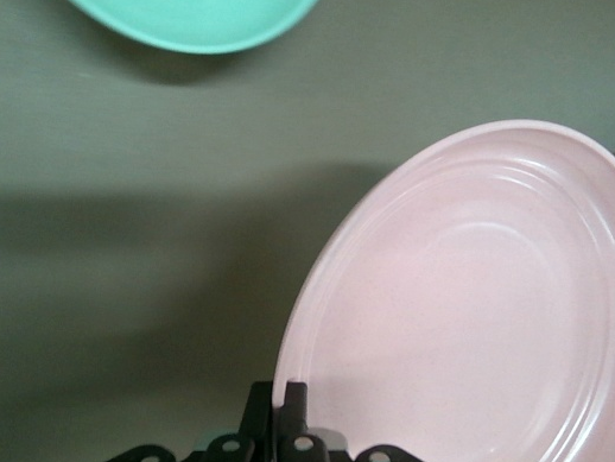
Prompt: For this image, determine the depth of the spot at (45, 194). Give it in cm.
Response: roughly 22.1 cm

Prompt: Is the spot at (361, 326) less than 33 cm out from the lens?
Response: yes

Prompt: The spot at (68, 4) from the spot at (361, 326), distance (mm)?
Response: roughly 196 mm

